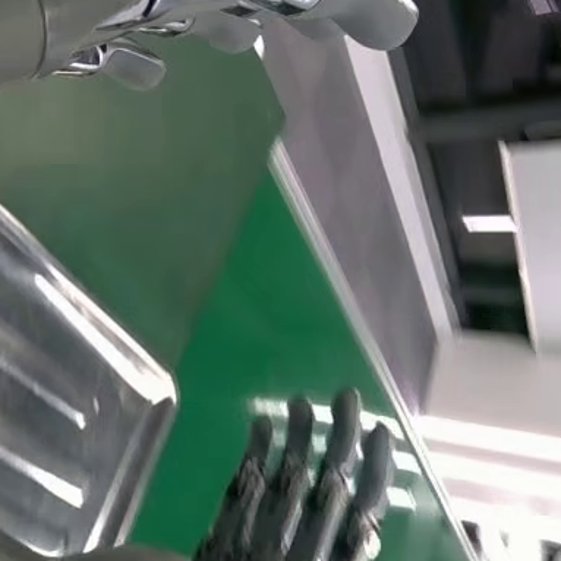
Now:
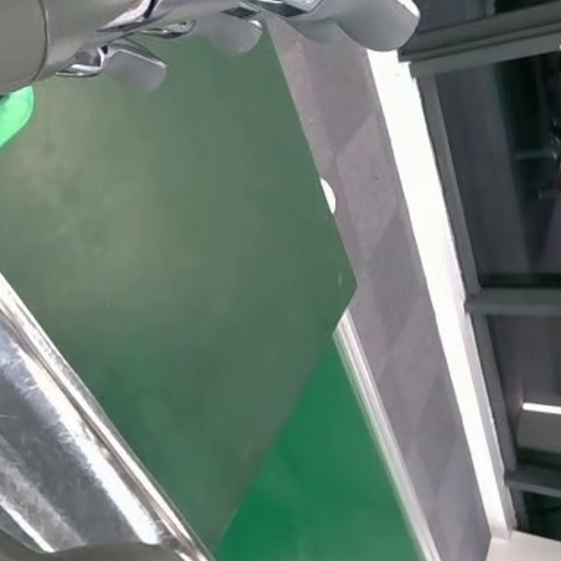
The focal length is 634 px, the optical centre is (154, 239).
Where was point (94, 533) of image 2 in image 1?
[53, 355]
